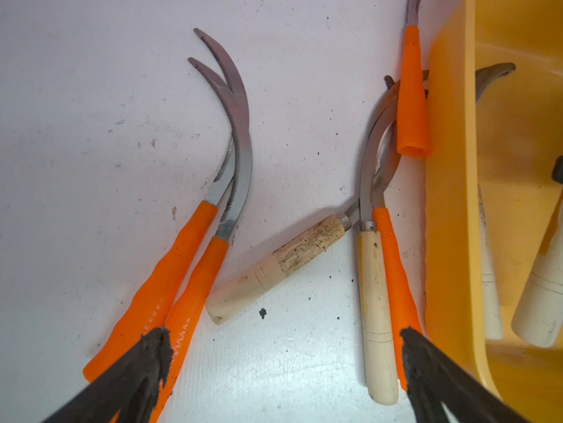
[request] What's the distance from the claw tips to the orange handle located at [146, 313]? In m, please. Tell me briefly.
[reply] Roughly 0.133 m.
[request] Do you know how far the fingertips are from the soiled wooden handle located at [240, 293]? In m, please. Answer in a sentence.
[reply] It measures 0.094 m.
[request] fingertips to the pale wood handle located at [375, 316] under 0.2 m?
[reply] yes
